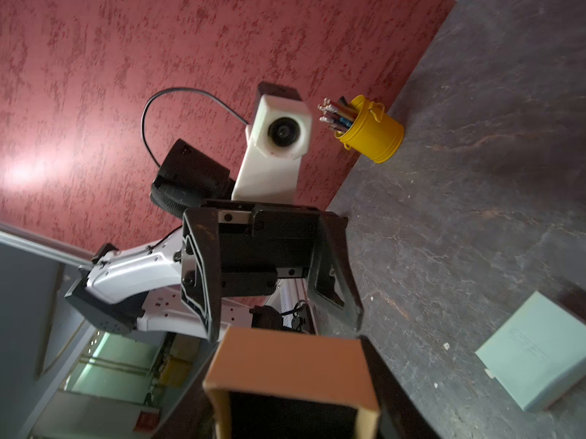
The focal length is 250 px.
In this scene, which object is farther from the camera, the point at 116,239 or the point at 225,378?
the point at 116,239

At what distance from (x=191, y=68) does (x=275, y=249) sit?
0.534 meters

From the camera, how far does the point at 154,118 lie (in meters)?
0.586

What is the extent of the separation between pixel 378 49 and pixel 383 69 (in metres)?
0.044

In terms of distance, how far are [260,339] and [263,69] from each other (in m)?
0.612

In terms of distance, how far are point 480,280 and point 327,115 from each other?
349mm

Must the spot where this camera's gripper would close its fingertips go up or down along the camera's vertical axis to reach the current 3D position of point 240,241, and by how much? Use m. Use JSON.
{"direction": "up", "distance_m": 0.032}

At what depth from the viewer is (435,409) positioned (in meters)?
0.289

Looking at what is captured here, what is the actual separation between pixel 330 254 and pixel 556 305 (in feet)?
0.655

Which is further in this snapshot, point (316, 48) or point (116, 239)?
point (116, 239)

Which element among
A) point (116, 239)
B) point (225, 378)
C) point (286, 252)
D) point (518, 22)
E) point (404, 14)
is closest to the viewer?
point (225, 378)

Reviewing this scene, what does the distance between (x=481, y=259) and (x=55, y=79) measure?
2.813 ft

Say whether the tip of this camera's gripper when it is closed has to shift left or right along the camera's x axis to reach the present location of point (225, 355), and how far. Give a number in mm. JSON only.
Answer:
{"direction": "left", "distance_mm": 18}

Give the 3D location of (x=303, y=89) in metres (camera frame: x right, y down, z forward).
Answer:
(0.026, -0.298, 0.599)

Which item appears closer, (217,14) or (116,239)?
(217,14)

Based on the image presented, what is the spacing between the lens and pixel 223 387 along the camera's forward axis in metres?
0.065

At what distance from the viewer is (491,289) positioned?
0.284 m

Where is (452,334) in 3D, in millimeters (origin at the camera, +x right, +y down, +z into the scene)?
(189, 128, 301)

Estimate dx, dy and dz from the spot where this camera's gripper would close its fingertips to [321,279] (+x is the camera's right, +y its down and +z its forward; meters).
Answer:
(0.024, -0.005, 0.101)

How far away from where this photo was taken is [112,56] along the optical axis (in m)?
0.523

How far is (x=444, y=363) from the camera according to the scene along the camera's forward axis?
0.297 meters

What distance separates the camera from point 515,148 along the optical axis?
31.6cm

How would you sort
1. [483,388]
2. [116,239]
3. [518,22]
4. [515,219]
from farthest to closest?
[116,239] > [518,22] > [515,219] > [483,388]

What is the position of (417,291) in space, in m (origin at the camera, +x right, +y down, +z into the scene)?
(0.180, 0.097, 0.363)

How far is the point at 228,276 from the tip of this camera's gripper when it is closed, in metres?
0.106

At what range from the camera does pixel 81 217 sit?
0.676 meters

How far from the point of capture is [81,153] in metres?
0.602
